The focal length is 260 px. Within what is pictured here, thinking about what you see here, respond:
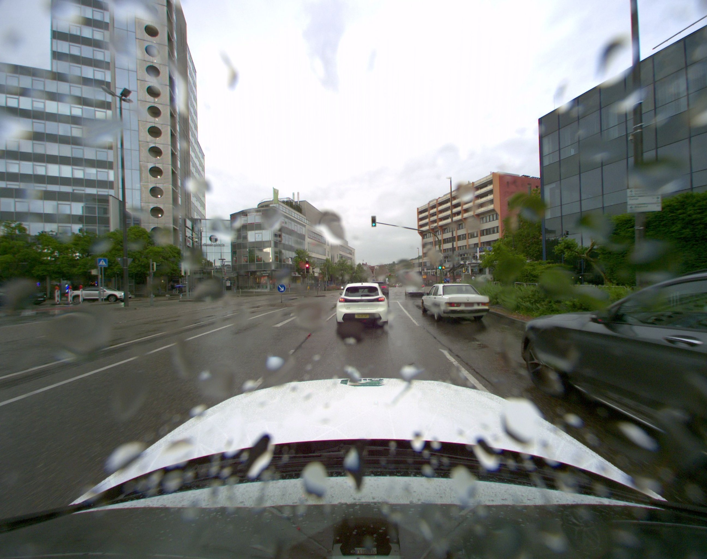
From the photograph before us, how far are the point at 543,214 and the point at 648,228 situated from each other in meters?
15.8

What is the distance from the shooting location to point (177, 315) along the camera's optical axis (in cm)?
1233

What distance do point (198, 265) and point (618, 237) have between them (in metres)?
66.8

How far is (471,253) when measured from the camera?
251 feet

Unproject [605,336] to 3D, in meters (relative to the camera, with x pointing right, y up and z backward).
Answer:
(2.48, -0.58, -2.66)

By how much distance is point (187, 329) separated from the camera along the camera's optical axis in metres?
8.35

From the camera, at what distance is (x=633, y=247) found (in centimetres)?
1011

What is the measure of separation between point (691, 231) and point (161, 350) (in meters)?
15.5

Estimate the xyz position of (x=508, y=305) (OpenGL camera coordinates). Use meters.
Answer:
(6.08, -1.11, -10.71)

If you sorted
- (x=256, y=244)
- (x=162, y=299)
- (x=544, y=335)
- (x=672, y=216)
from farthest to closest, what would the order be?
(x=256, y=244), (x=162, y=299), (x=672, y=216), (x=544, y=335)

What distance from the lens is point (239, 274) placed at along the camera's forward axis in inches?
2134

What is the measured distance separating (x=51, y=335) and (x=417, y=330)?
10.8m

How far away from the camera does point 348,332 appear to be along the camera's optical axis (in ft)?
26.1

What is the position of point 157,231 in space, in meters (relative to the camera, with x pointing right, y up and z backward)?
(-36.74, 8.37, -48.32)

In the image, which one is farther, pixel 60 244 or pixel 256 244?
pixel 256 244

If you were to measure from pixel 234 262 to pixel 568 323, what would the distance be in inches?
2343

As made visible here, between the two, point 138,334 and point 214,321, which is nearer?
point 138,334

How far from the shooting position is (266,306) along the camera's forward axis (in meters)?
16.7

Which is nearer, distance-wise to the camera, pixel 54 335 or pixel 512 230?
pixel 54 335

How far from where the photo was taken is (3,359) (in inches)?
212

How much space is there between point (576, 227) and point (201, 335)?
11355mm

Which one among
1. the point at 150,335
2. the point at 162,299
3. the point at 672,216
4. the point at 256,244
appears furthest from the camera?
the point at 256,244

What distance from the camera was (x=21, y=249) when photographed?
1401 inches
